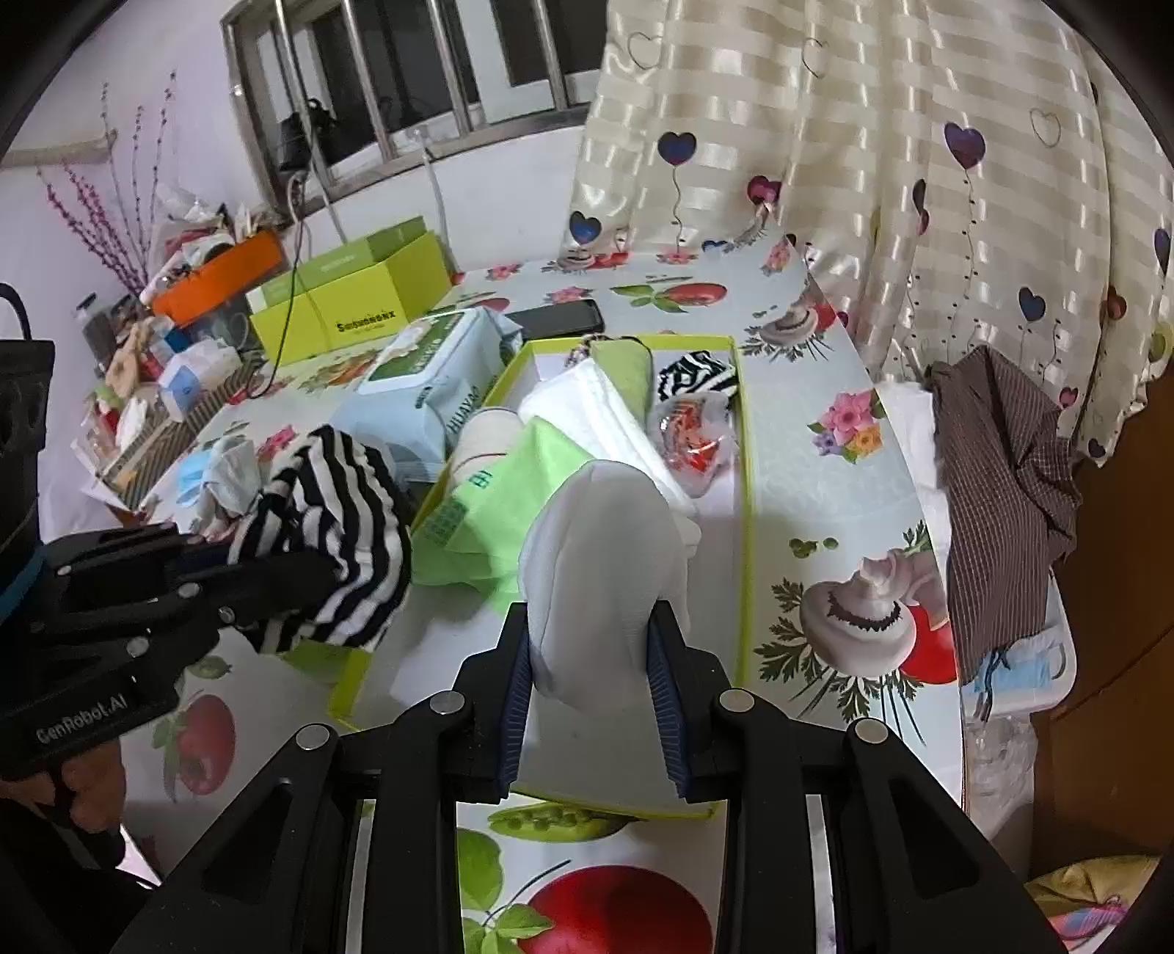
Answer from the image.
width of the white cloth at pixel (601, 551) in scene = 43 mm
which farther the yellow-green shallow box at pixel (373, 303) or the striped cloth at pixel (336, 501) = the yellow-green shallow box
